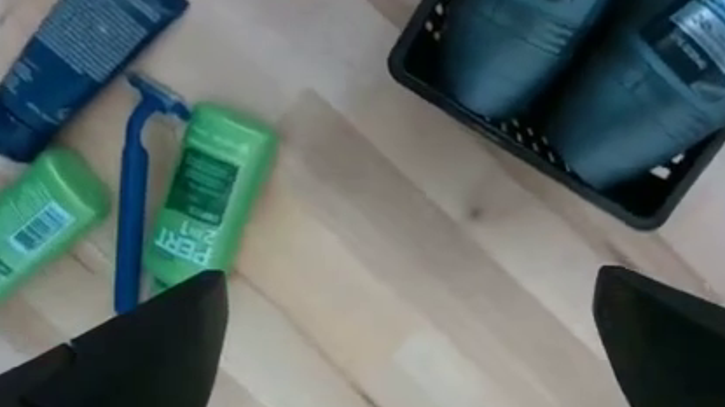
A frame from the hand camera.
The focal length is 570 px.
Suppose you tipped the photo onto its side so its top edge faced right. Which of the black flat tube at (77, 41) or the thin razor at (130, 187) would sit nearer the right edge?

the black flat tube

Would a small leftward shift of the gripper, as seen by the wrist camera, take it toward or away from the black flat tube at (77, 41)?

toward

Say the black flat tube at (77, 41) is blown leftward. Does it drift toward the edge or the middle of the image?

the edge

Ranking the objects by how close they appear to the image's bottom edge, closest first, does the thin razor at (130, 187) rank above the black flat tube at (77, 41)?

yes

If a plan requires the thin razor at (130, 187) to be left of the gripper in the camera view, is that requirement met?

yes

